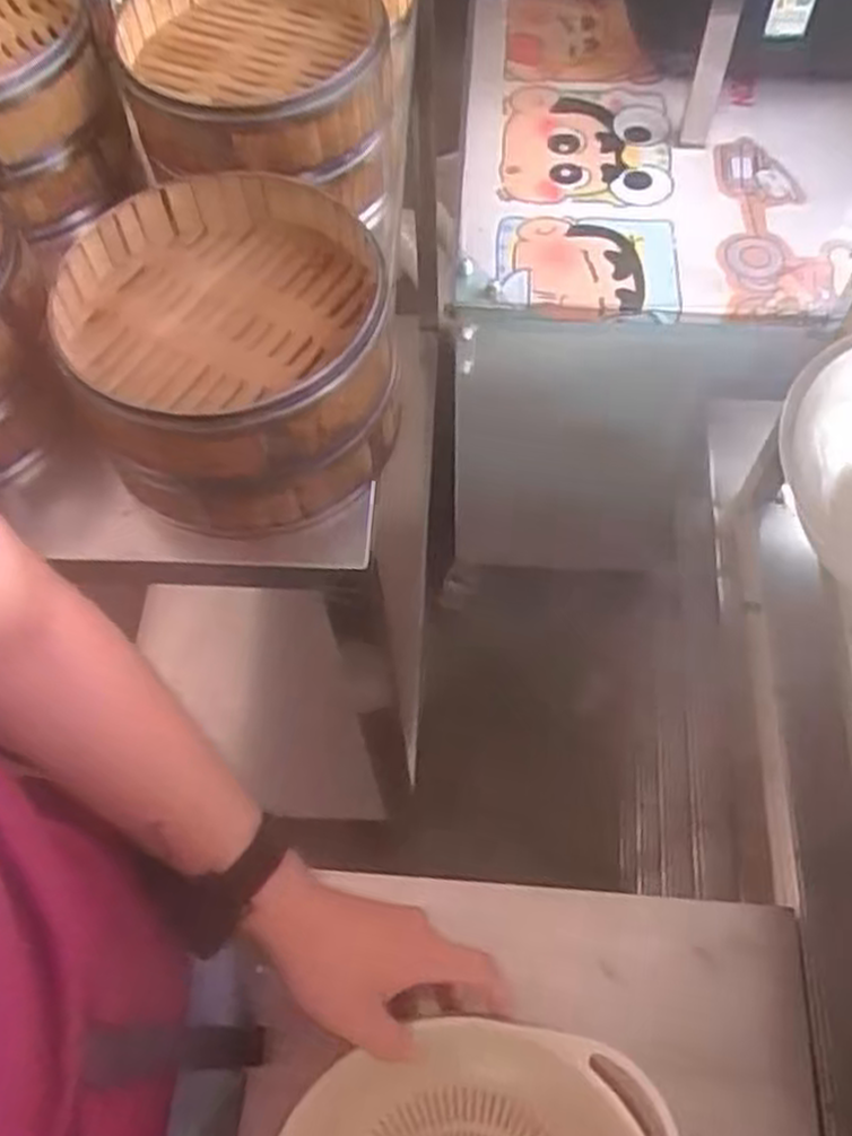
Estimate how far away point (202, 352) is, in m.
0.553
